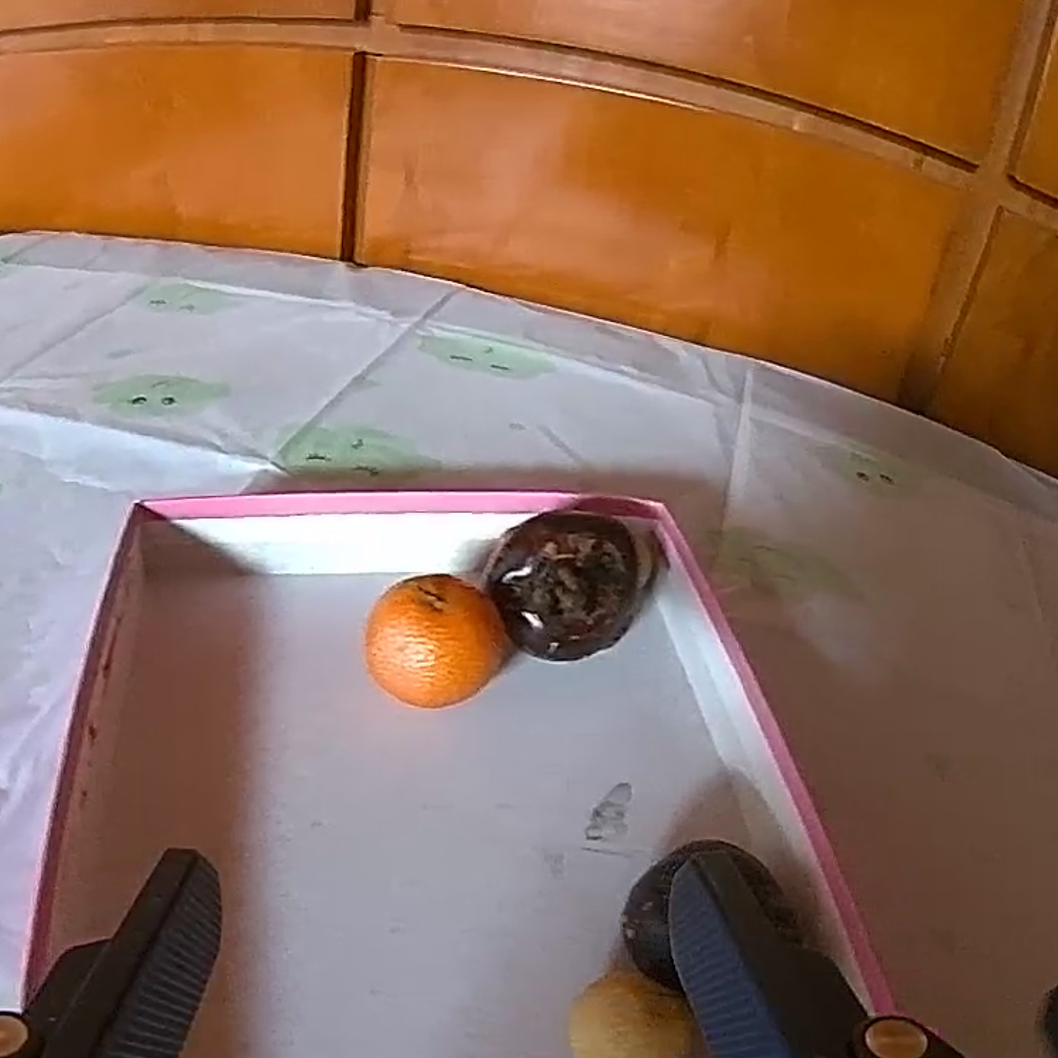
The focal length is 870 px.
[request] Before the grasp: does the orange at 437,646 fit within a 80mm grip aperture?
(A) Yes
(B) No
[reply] (A) Yes
